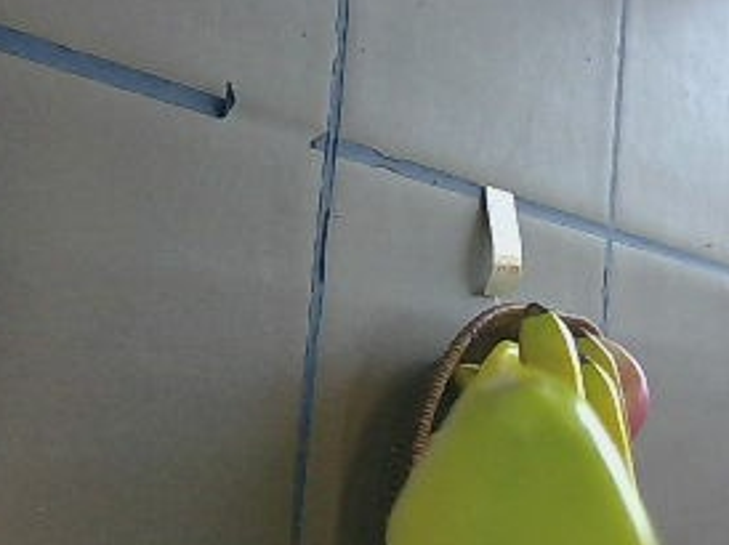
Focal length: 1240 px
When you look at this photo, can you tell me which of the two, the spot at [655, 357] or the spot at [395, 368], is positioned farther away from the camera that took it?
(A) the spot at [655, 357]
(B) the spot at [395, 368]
(A) the spot at [655, 357]
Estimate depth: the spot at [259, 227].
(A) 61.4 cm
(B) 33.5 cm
(A) 61.4 cm
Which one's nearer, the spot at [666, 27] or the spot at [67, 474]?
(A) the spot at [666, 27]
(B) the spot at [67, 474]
(B) the spot at [67, 474]
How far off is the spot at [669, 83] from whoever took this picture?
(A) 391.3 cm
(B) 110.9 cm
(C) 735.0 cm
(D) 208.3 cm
(B) 110.9 cm
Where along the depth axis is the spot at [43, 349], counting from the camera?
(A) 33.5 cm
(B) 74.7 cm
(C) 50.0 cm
(C) 50.0 cm
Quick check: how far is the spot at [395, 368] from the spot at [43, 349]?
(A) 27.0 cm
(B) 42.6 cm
(A) 27.0 cm
